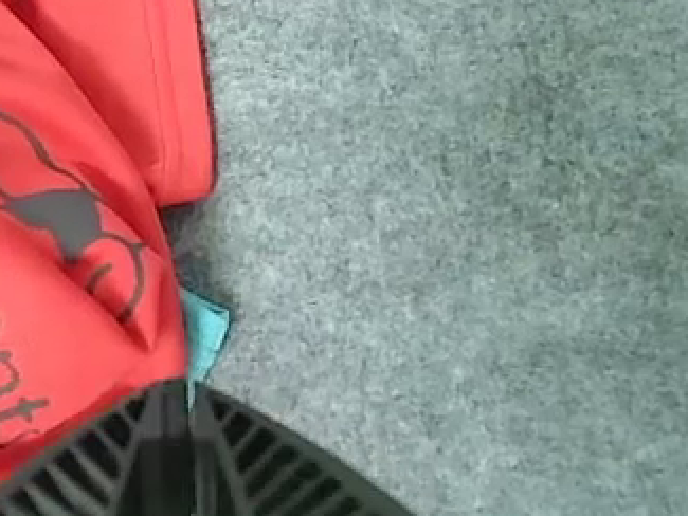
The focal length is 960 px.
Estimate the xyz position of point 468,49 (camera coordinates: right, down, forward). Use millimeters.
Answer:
(35, -59, 276)

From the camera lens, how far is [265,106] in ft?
0.902

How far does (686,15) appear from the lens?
0.913 ft

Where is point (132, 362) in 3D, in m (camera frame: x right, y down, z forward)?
(-0.049, 0.025, 0.222)

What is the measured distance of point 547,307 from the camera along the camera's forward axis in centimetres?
28.0

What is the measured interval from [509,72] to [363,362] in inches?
3.60

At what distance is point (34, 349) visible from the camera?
0.215m

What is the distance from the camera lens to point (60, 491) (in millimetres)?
105

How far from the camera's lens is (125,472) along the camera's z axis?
109 mm

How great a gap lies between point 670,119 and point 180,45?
137 mm

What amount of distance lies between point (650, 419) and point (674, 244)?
4.9 cm

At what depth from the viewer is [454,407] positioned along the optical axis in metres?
0.280

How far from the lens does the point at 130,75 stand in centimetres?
26.5

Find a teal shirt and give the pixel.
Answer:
(202, 335)

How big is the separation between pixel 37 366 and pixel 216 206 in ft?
0.262
